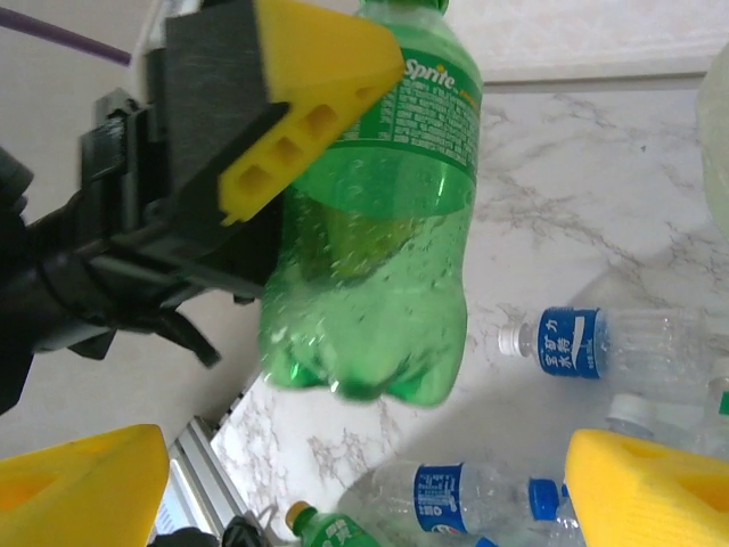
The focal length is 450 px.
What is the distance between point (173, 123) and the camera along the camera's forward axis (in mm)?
116

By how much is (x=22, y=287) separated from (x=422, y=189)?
0.159 m

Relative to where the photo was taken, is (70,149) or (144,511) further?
(70,149)

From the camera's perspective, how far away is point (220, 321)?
2.284 ft

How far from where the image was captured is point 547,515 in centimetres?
34.8

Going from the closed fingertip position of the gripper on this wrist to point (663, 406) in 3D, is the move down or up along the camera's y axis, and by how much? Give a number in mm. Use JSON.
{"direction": "down", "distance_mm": 70}

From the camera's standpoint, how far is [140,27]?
1.703ft

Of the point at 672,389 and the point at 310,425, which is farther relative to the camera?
the point at 310,425

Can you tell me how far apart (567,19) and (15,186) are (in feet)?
2.119

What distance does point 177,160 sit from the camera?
4.44 inches

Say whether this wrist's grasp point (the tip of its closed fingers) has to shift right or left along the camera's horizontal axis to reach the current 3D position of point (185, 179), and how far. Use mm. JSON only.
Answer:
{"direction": "left", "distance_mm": 45}

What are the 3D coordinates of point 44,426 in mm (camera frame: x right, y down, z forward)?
(-415, 195, 578)

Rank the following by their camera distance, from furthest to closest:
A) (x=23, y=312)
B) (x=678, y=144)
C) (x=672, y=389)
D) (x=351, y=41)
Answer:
1. (x=678, y=144)
2. (x=672, y=389)
3. (x=23, y=312)
4. (x=351, y=41)

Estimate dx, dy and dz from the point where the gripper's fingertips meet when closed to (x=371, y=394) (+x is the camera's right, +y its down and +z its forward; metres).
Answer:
(0.002, -0.003, 0.031)

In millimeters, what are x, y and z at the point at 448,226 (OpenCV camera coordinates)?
(24, -14, 127)

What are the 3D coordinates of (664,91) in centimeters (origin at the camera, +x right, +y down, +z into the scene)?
(36.1, -22.3, 53.3)

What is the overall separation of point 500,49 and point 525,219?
1.038 ft

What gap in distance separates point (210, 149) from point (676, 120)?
573 mm

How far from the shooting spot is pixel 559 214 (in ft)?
1.722

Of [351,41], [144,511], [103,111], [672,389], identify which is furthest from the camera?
[672,389]

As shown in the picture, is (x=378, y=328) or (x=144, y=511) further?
(x=378, y=328)

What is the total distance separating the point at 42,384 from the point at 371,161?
622 mm

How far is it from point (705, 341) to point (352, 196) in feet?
1.273

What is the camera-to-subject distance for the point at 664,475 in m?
0.069

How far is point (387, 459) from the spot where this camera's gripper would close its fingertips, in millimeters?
423

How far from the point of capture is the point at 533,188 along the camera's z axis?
0.569 metres

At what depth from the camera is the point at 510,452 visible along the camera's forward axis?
0.414 metres
